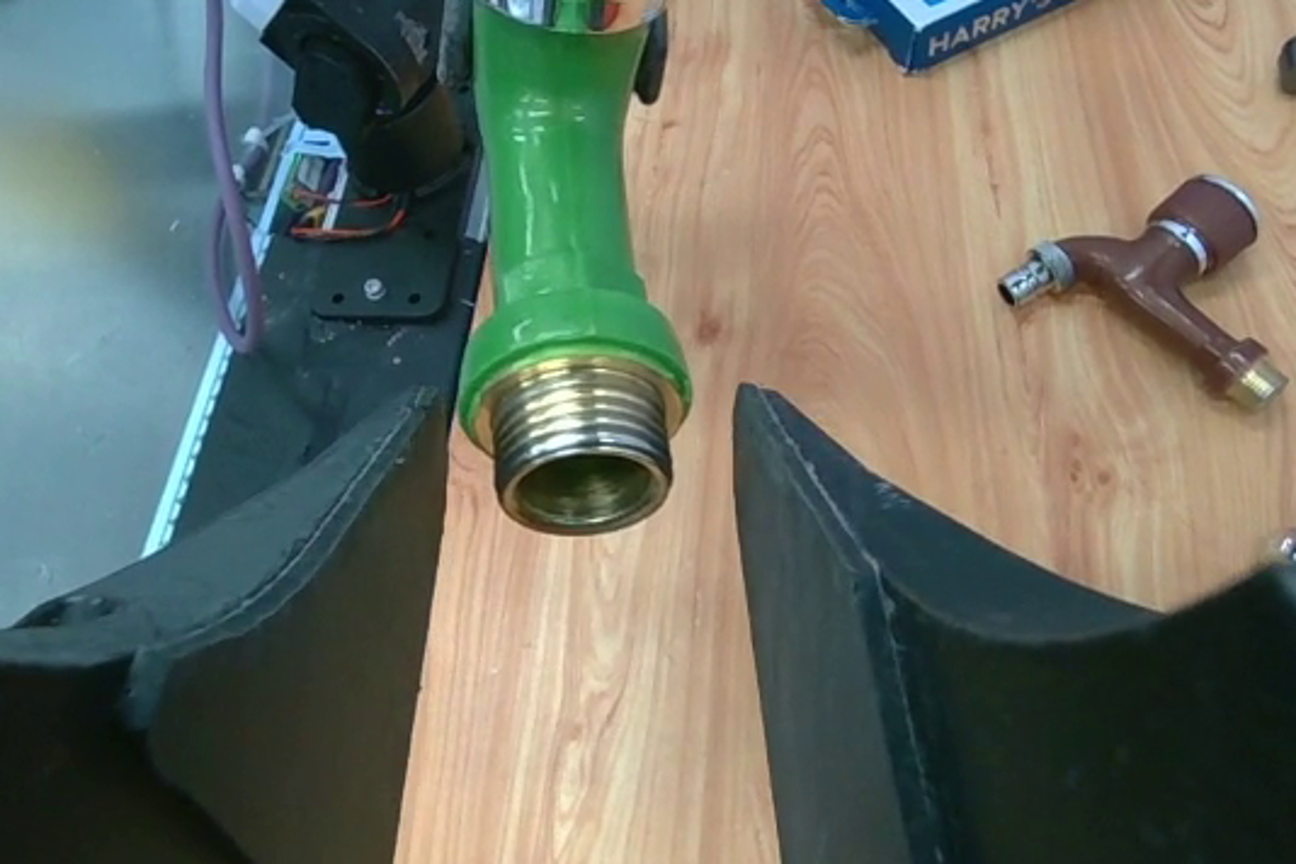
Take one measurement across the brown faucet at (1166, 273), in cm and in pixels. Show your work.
Actual size ≈ 7.2 cm
Edges: (1144, 326), (1209, 176)
Size in pixels = sqrt((1209 - 1144)^2 + (326 - 176)^2) = 163 px
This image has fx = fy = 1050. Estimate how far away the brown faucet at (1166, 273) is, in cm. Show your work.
Distance = focal length * actual size / size in pixels = 1050 * 7.2 / 163 = 46.4 cm
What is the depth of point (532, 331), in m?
0.118
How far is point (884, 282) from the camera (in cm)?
48.7
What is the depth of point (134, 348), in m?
0.533
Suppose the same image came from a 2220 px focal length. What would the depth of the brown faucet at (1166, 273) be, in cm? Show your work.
Distance = focal length * actual size / size in pixels = 2220 * 7.2 / 163 = 98.1 cm
